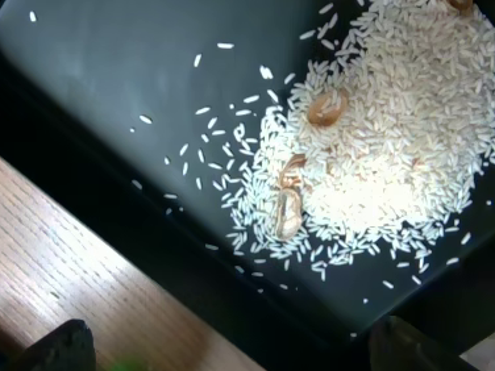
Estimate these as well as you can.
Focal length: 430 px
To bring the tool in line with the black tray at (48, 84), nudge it left.
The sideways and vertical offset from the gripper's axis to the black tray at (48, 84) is 9 cm left and 3 cm up.
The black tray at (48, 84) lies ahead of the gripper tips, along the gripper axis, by 14 cm.
